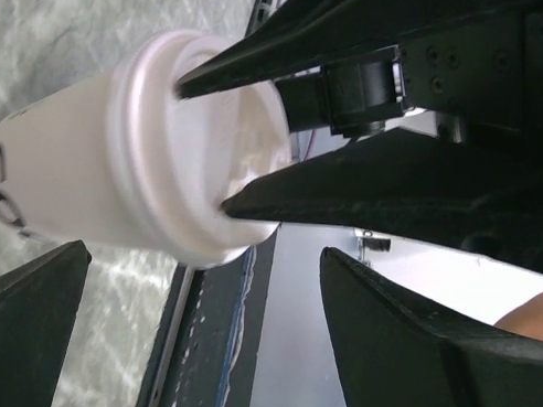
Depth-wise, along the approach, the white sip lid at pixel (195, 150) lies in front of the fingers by 0.022m.
